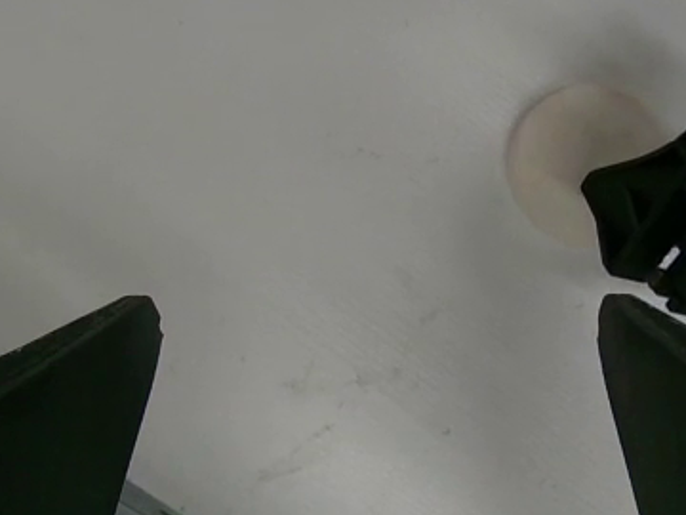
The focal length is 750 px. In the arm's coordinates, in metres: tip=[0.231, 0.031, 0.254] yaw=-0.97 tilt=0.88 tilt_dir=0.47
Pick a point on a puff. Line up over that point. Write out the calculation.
Puff: pixel (570, 151)
Where the gripper would land: (316, 252)
Error right in the picture ≈ 0.136 m
Error up in the picture ≈ 0.053 m
Picture right, in the arm's axes = (cos(yaw), sin(yaw)) = (cos(-0.97), sin(-0.97)) = (0.565, -0.825)
Picture up, in the arm's axes = (-sin(yaw), cos(yaw)) = (0.825, 0.565)
Move = error right · picture right + error up · picture up = 0.136 · (0.565, -0.825) + 0.053 · (0.825, 0.565) = (0.121, -0.082) m
Target = tip + move = (0.231, 0.031) + (0.121, -0.082) = (0.352, -0.051) m
Distance to move = √(0.121² + (-0.082)²) = 0.146 m
Lined up before moving (within 0.02 m)? 0.146 ≥ 0.02, so no
